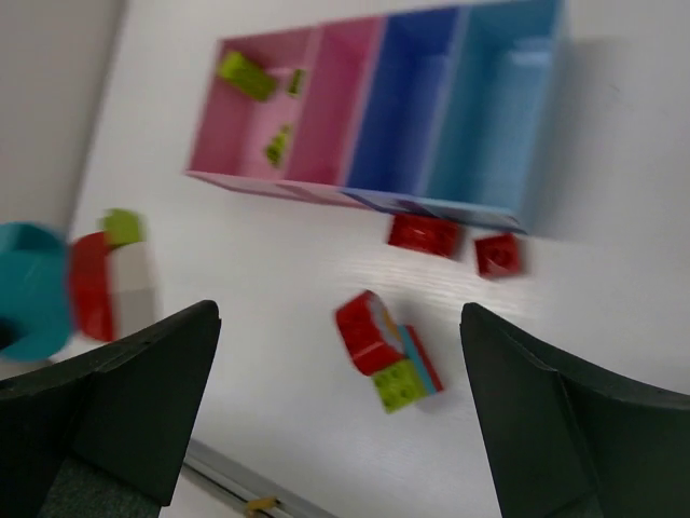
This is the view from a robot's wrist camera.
| estimated depth of point (409, 216) (m) | 0.388 |
| camera range to point (226, 26) (m) | 0.611 |
| depth order point (495, 373) vs point (494, 498) - farther | point (494, 498) |
| closest between point (136, 348) and point (70, 407) | point (70, 407) |
| point (276, 424) depth estimate (m) | 0.451 |
| point (70, 407) ↔ point (409, 216) distance (m) | 0.337 |
